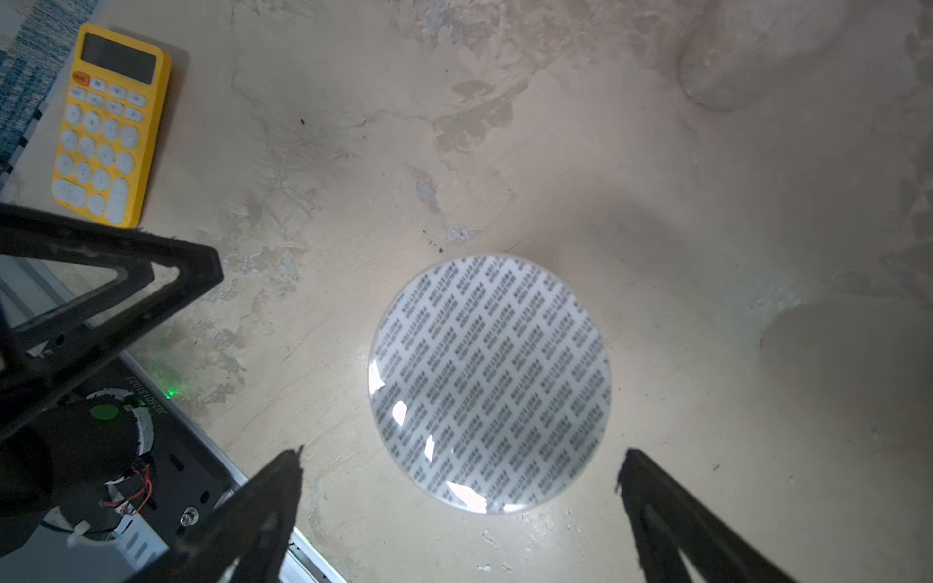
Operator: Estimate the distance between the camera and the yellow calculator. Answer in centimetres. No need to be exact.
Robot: 26
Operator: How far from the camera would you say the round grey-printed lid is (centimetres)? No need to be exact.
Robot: 11
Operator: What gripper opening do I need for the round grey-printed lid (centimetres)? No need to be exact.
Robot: 8
